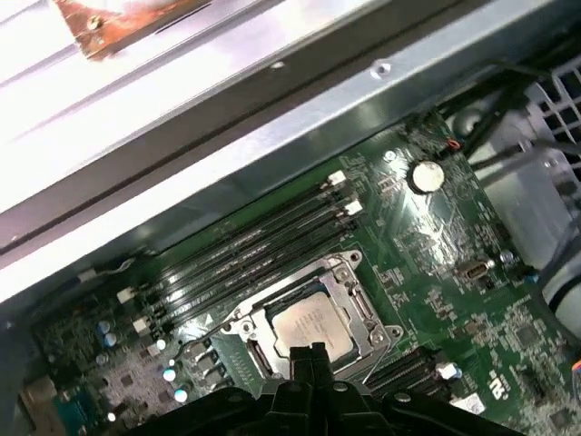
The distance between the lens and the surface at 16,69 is 26 cm.
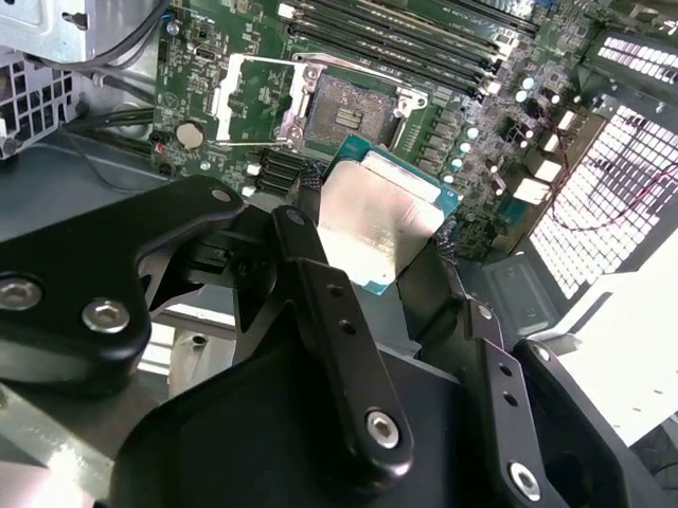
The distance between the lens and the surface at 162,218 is 9 cm.
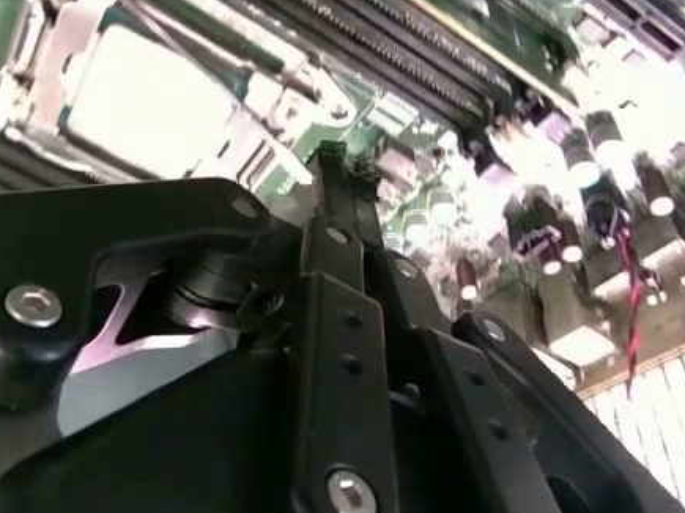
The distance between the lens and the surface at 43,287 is 7 cm.
